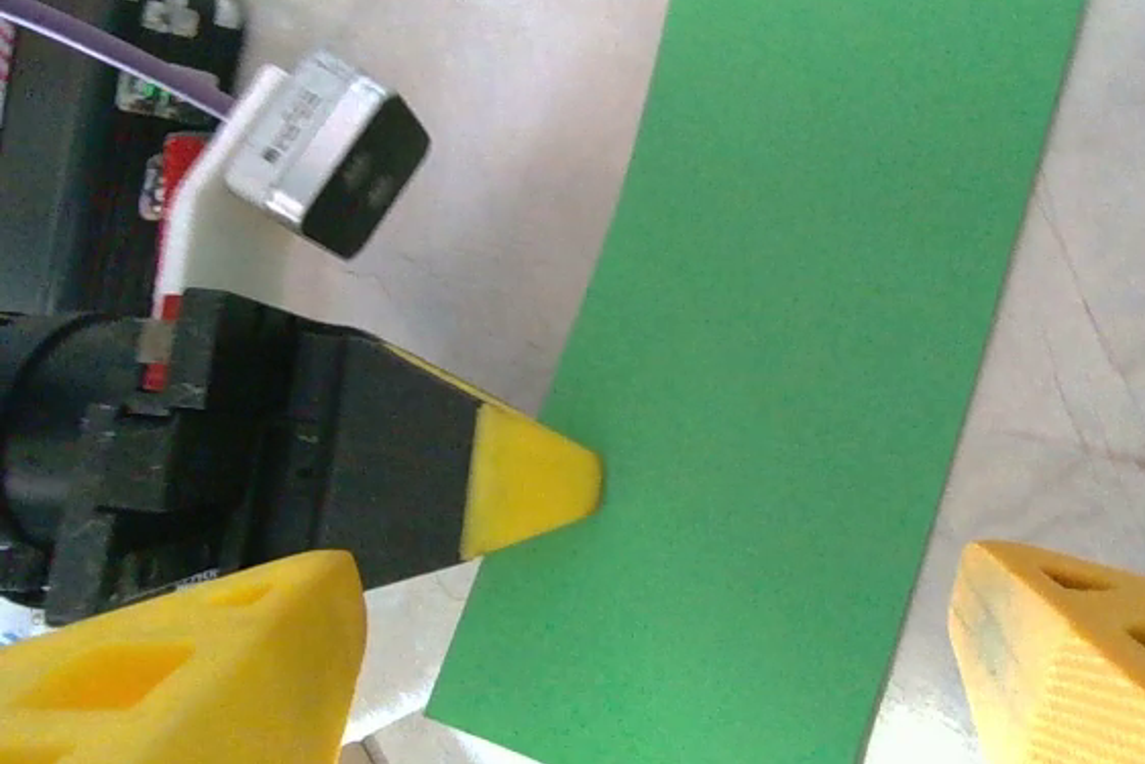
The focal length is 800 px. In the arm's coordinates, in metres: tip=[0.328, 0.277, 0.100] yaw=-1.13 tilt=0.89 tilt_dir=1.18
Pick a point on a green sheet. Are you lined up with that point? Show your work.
Green sheet: at (771, 359)
Spot straight below the gripper: (939, 512)
Offset right in the image ≈ -0.037 m
Offset up in the image ≈ 0.033 m
Image right, in the arm's axes = (cos(yaw), sin(yaw)) = (cos(-1.13), sin(-1.13)) = (0.427, -0.904)
Image up, in the arm's axes = (-sin(yaw), cos(yaw)) = (0.904, 0.427)
Move = offset right × image right + offset up × image up = -0.037 × (0.427, -0.904) + 0.033 × (0.904, 0.427) = (0.014, 0.048) m
Target = tip + move = (0.328, 0.277) + (0.014, 0.048) = (0.342, 0.325) m
Length of the move = √(0.014² + 0.048²) = 0.050 m
Lined up (within 0.02 m)? 0.050 ≥ 0.02, so no
